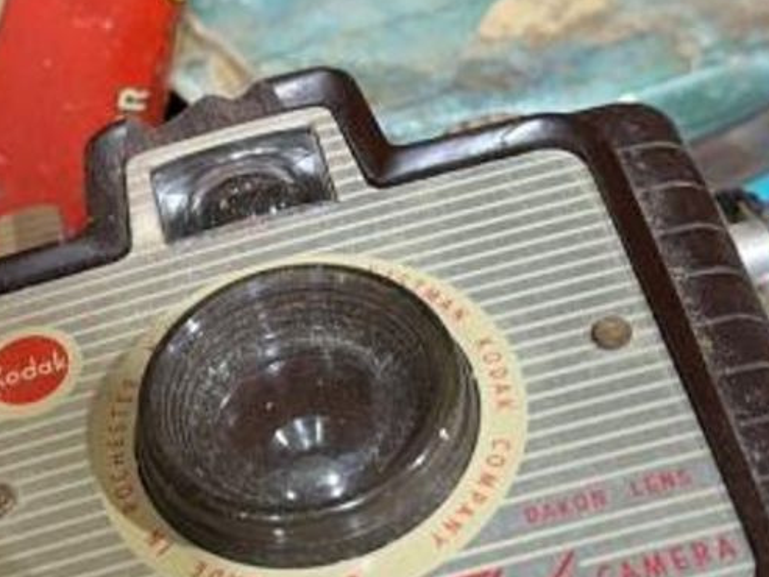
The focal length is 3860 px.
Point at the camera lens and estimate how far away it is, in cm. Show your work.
Location: (303, 417)
Edge pixels: (138, 456), (470, 375)
Apparent span = √((470 - 138)² + (456 - 375)²) = 342 px
Real span ≈ 3.1 cm
Distance = focal length · real span / apparent span = 3860 · 3.1 / 342 = 35.0 cm
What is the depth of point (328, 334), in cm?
35.5
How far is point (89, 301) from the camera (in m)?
0.36
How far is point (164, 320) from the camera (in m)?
0.36
